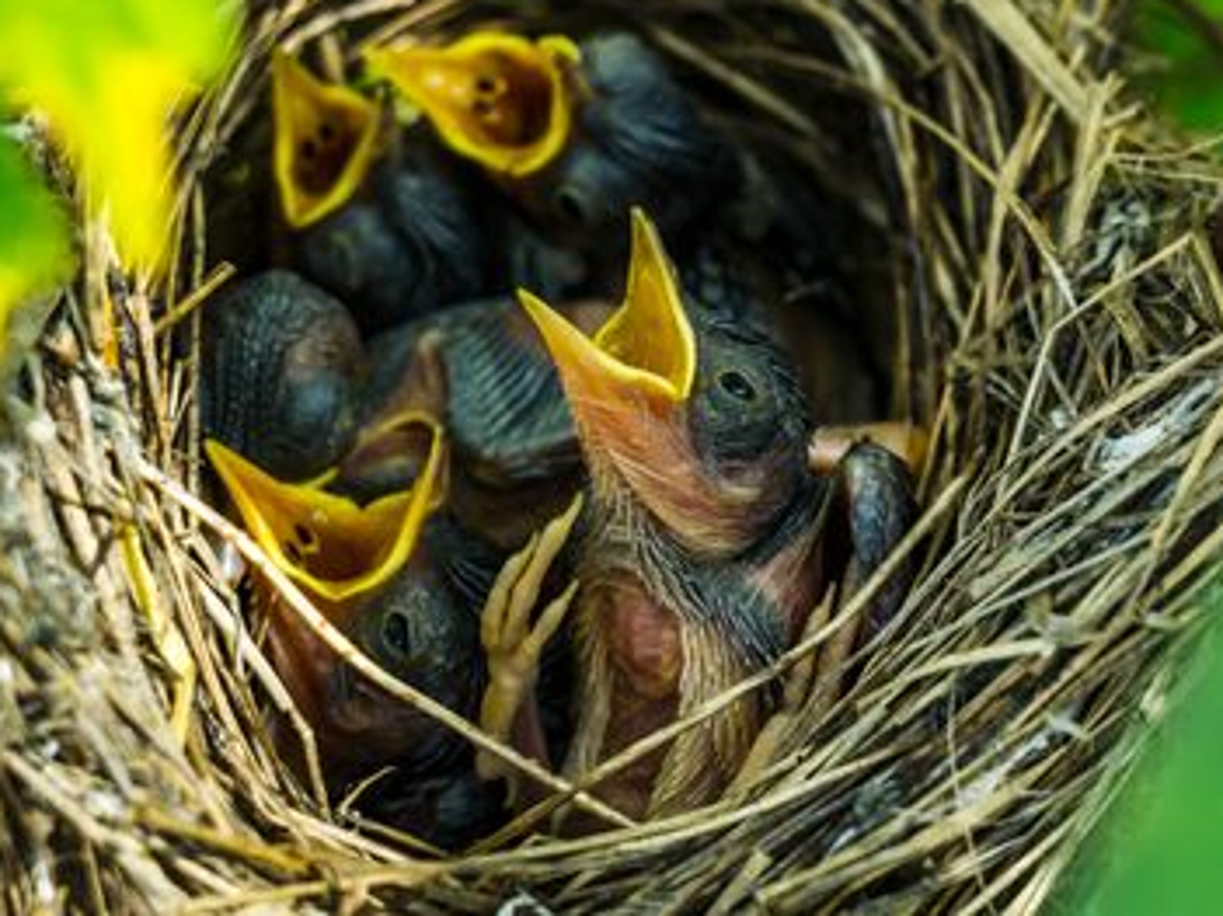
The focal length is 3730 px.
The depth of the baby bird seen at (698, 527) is three hundred forty-eight millimetres.
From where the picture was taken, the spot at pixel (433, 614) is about three hundred forty-four millimetres away.
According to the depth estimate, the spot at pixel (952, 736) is three hundred seven millimetres from the camera.
